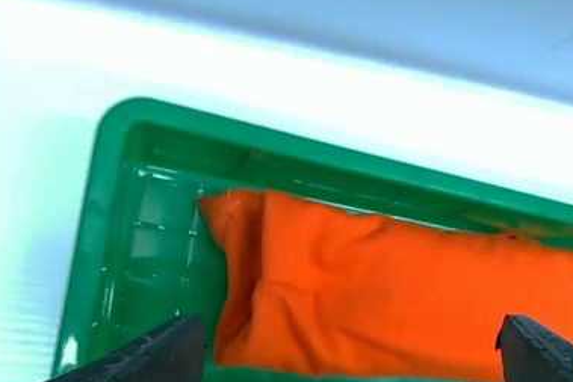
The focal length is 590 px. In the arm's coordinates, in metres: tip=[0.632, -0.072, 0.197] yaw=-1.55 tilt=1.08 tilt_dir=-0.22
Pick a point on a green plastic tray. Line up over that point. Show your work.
Green plastic tray: pixel (150, 266)
Spot straight below the gripper: (236, 334)
Offset right in the image: about -0.039 m
Offset up in the image: about 0.036 m
Image right, in the arm's axes = (cos(yaw), sin(yaw)) = (cos(-1.55), sin(-1.55)) = (0.021, -1.000)
Image up, in the arm's axes = (-sin(yaw), cos(yaw)) = (1.000, 0.021)
Move = offset right * image right + offset up * image up = -0.039 * (0.021, -1.000) + 0.036 * (1.000, 0.021) = (0.035, 0.040) m
Target = tip + move = (0.632, -0.072) + (0.035, 0.040) = (0.667, -0.032) m
Distance to move = sqrt(0.035^2 + 0.040^2) = 0.053 m
Lined up already (within 0.02 m)? 0.053 >= 0.02, so no
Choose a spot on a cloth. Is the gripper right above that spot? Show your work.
Cloth: pixel (337, 293)
Spot straight below the gripper: (236, 334)
Offset right in the image: about 0.047 m
Offset up in the image: about 0.021 m
Image right, in the arm's axes = (cos(yaw), sin(yaw)) = (cos(-1.55), sin(-1.55)) = (0.021, -1.000)
Image up, in the arm's axes = (-sin(yaw), cos(yaw)) = (1.000, 0.021)
Move = offset right * image right + offset up * image up = 0.047 * (0.021, -1.000) + 0.021 * (1.000, 0.021) = (0.022, -0.047) m
Target = tip + move = (0.632, -0.072) + (0.022, -0.047) = (0.654, -0.119) m
Distance to move = sqrt(0.022^2 + (-0.047)^2) = 0.052 m
Lined up (within 0.02 m)? 0.052 >= 0.02, so no
